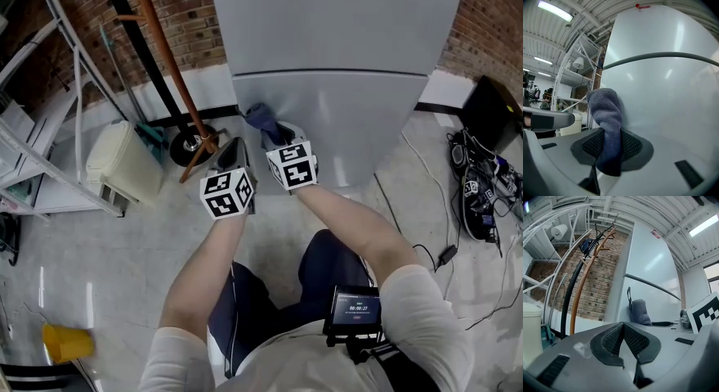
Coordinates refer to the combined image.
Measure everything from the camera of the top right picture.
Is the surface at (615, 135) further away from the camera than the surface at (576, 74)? No
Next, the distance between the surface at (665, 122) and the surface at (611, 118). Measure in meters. 0.089
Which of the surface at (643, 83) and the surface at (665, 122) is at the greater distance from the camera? surface at (643, 83)
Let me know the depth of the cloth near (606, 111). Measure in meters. 0.097
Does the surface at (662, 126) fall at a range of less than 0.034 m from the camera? No
